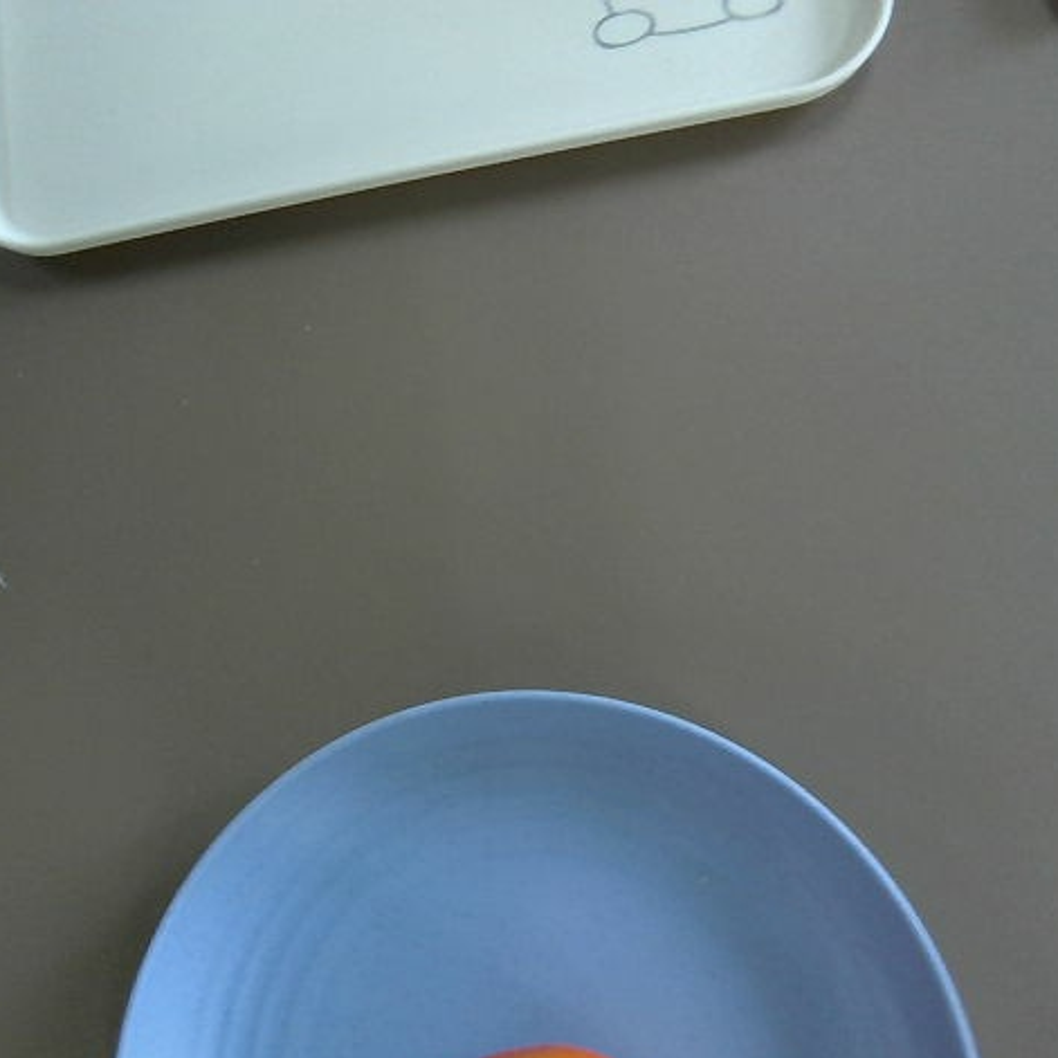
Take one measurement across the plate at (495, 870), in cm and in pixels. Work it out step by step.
Real size ≈ 18.1 cm
Opposite edges: (183, 885), (895, 885)
Apparent size = 895 − 183 = 712 px
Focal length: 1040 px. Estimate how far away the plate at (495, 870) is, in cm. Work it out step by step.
Distance from the camera = focal length × real size / apparent size = 1040 × 18.1 / 712 = 26.4 cm
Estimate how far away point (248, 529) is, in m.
0.322
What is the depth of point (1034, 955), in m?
0.276
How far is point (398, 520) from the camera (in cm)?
31.6
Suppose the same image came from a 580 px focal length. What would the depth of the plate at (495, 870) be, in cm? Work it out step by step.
Distance from the camera = focal length × real size / apparent size = 580 × 18.1 / 712 = 14.7 cm
